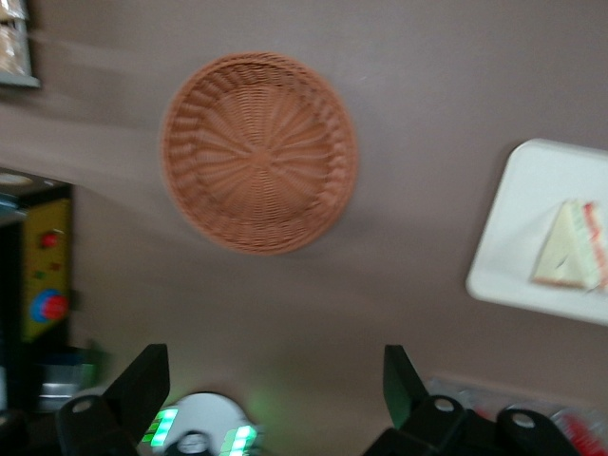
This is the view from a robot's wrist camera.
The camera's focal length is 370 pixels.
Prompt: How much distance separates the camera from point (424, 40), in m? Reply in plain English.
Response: The camera is 0.529 meters from point (424, 40).

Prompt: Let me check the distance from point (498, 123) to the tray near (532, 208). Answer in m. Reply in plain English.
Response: Roughly 0.147 meters in a straight line.

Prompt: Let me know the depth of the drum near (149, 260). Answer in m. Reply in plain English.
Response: I can't tell, because I don't see any drum.

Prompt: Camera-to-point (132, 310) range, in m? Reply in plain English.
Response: It's roughly 0.691 meters from the lens.

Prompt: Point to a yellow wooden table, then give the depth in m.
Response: I can't spot any yellow wooden table.

